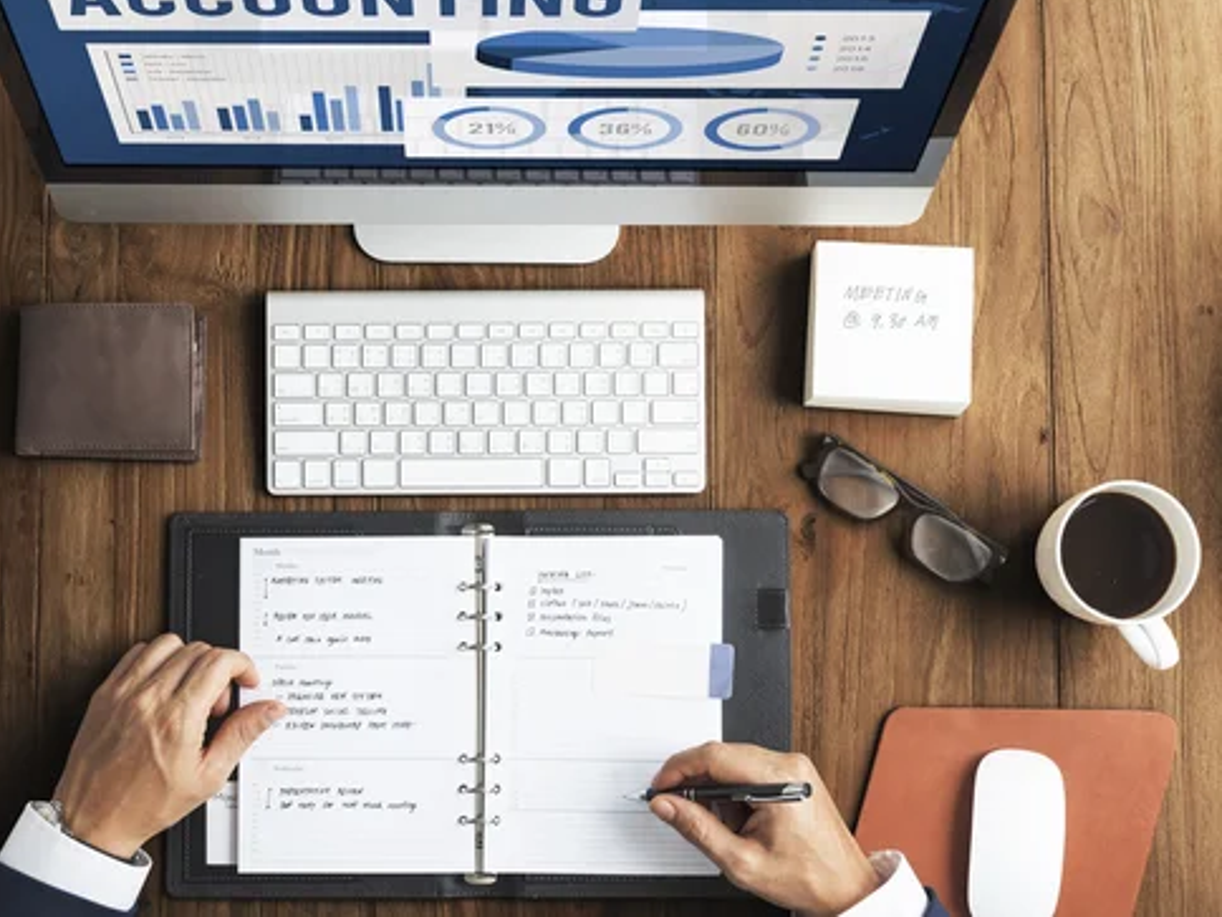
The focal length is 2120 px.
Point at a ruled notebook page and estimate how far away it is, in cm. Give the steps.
Position in the image: (597, 698)
Edge pixels: (566, 872), (624, 539)
Size in the image = sqrt((624 - 566)^2 + (872 - 539)^2) = 338 px
Real size: about 21.2 cm
Distance from the camera = focal length * real size / size in the image = 2120 * 21.2 / 338 = 133.0 cm
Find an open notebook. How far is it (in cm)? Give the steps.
Position in the image: (478, 701)
Edge pixels: (251, 751), (730, 670)
Size in the image = sqrt((730 - 251)^2 + (751 - 670)^2) = 486 px
Real size: about 30.5 cm
Distance from the camera = focal length * real size / size in the image = 2120 * 30.5 / 486 = 133.0 cm
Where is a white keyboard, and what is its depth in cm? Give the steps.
Position in the image: (488, 392)
Edge pixels: (271, 397), (705, 387)
Size in the image = sqrt((705 - 271)^2 + (397 - 387)^2) = 434 px
Real size: about 27.5 cm
Distance from the camera = focal length * real size / size in the image = 2120 * 27.5 / 434 = 134.3 cm
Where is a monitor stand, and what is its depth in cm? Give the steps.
Position in the image: (488, 243)
Edge pixels: (354, 238), (614, 243)
Size in the image = sqrt((614 - 354)^2 + (243 - 238)^2) = 260 px
Real size: about 16.6 cm
Distance from the camera = focal length * real size / size in the image = 2120 * 16.6 / 260 = 135.4 cm
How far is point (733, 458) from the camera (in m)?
1.355
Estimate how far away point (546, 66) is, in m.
1.183
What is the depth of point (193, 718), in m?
1.290
